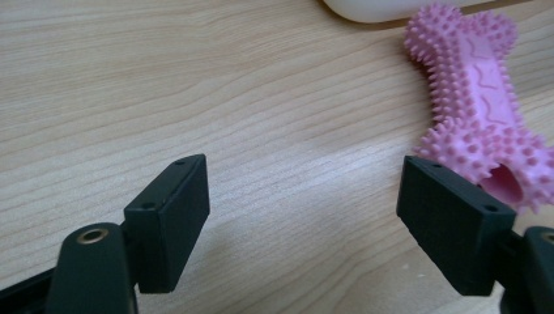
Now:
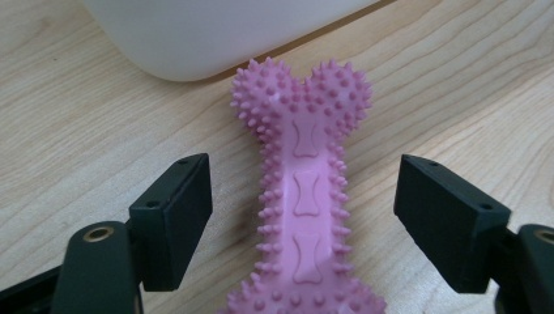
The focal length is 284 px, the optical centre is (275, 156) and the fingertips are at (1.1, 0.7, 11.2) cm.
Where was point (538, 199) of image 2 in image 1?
out of view
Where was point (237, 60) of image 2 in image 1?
[402, 14]
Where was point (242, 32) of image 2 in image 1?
out of view
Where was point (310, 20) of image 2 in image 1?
out of view
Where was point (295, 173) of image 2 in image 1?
[475, 64]
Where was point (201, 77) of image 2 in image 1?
[373, 21]
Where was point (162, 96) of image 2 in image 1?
[337, 31]
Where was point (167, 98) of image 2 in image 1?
[341, 33]
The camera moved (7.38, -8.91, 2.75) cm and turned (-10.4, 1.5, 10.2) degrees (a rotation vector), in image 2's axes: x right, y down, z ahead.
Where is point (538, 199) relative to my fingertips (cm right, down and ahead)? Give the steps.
Same point in image 1: out of view, so can't triangulate
Depth by eye ≈ 12.2 cm
Right of the camera = (x - centre x) · depth / focal length = (538 - 275) · 12.2 / 284 = 11.3 cm
Down from the camera = (y - centre y) · depth / focal length = (199 - 156) · 12.2 / 284 = 1.8 cm
Offset = (right, down, depth) - fingertips = (11.3, 1.8, 12.2) - (1.1, 0.7, 11.2) = (10.2, 1.1, 1.0) cm
Between the fingers? no
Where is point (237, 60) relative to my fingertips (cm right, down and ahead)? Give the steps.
Same point in image 1: (402, 14)
Lens distortion: small
Without the rotation = (402, 14) rotated by (10.4, -1.5, -10.2) degrees = (374, -79)
Shift in y = -79 - 60 = -139 px
Pixels from centre = -79 - 156 = -235 px
Depth = (focal length · move down - pixels from centre · move ahead) / shift = (284 · (-8.91) - (-235) · 2.75) / (-139) = (-2530.44 - (-646.25)) / (-139) = -1884.19 / (-139) = 13.6 cm
Right of the camera = (x - centre x) · depth / focal length = (237 - 275) · 13.6 / 284 = -1.8 cm
Down from the camera = (y - centre y) · depth / focal length = (60 - 156) · 13.6 / 284 = -4.6 cm
Offset = (right, down, depth) - fingertips = (-1.8, -4.6, 13.6) - (1.1, 0.7, 11.2) = (-2.9, -5.3, 2.4) cm
Between the fingers? no
